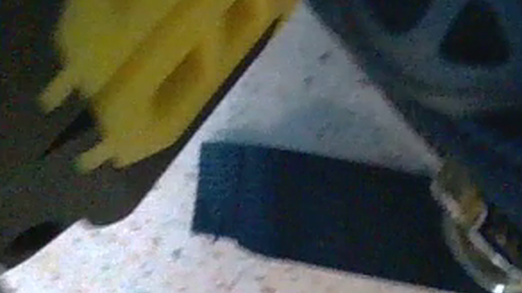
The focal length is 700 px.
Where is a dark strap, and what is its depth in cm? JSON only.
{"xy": [335, 213], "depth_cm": 16.4}
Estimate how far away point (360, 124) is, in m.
0.166
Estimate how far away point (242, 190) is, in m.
0.178
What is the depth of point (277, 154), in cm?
17.4
